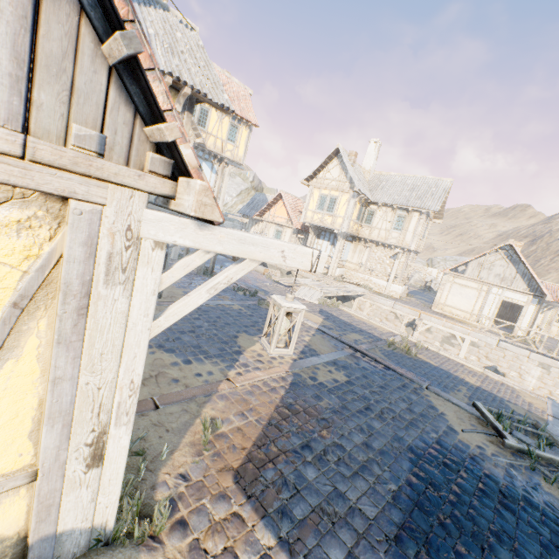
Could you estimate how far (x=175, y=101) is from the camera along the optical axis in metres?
7.48

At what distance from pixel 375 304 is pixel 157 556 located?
19.4m

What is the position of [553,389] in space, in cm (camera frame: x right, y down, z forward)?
(1470, 593, 1501)

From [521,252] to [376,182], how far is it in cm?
6465

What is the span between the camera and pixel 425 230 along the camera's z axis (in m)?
23.3

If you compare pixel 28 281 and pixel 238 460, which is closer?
pixel 28 281

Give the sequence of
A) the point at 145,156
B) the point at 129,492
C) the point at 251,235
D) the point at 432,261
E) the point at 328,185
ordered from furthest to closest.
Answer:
1. the point at 432,261
2. the point at 328,185
3. the point at 129,492
4. the point at 251,235
5. the point at 145,156

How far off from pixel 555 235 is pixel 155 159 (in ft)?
299

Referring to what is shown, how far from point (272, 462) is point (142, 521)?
166cm

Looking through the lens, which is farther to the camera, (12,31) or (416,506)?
(416,506)

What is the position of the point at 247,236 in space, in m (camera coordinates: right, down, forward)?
(-0.25, -0.33, 2.16)

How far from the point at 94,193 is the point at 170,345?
500 cm

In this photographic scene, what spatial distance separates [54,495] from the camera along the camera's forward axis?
198cm

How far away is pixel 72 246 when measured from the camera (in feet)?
5.27

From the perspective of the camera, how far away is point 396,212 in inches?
877

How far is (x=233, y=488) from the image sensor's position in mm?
3236

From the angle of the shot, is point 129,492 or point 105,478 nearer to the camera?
point 105,478

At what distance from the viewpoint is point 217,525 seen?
2812mm

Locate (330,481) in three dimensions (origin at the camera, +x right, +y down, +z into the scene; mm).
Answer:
(672, 2661, 3678)

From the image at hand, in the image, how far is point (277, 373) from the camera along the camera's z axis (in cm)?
603

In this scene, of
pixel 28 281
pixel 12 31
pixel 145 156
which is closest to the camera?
pixel 12 31

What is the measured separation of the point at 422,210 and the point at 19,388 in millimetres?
23481

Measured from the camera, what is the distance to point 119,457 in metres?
2.25
